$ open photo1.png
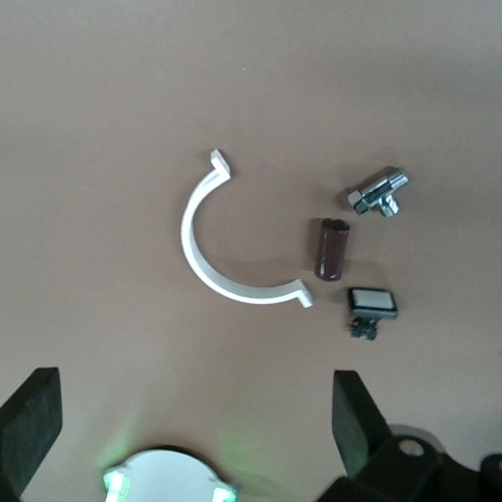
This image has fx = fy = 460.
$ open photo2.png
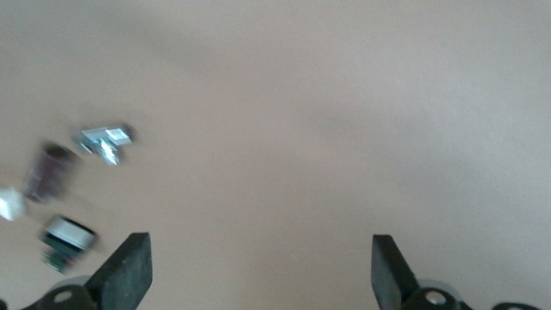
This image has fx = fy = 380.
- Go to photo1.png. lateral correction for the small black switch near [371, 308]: Right.
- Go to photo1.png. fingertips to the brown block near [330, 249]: 334 mm.
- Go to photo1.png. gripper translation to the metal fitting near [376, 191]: Right: 158 mm, up: 66 mm and forward: 296 mm.
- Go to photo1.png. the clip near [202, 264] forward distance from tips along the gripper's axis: 345 mm.
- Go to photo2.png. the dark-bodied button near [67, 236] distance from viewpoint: 425 mm.
